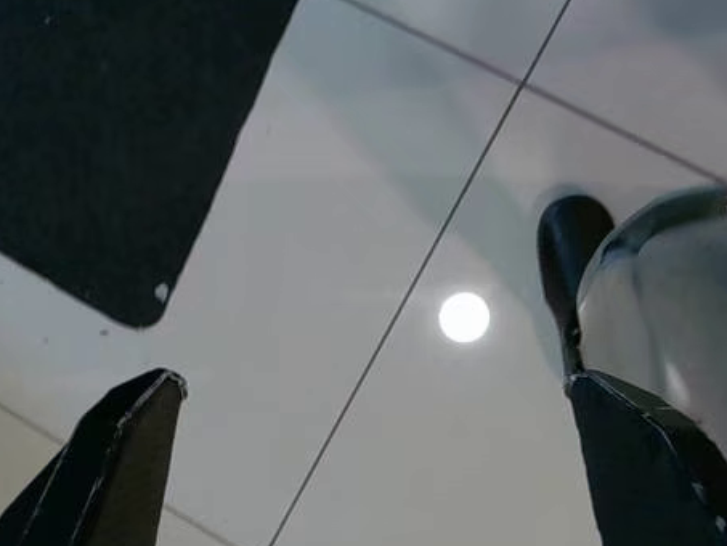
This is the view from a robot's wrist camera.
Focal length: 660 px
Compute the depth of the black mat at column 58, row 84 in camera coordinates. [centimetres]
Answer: The black mat at column 58, row 84 has a depth from the camera of 65.0 cm.
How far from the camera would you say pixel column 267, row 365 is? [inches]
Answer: The camera is separated from pixel column 267, row 365 by 26.3 in.
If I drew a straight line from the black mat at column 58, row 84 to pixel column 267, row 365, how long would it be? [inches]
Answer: The vector from the black mat at column 58, row 84 to pixel column 267, row 365 has a length of 14.0 in.
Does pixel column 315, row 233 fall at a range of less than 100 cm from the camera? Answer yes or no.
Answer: yes
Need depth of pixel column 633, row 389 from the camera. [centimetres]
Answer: The depth of pixel column 633, row 389 is 10.0 cm.
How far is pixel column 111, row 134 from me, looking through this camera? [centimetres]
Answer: Seen from the camera, pixel column 111, row 134 lies at a depth of 64.9 cm.
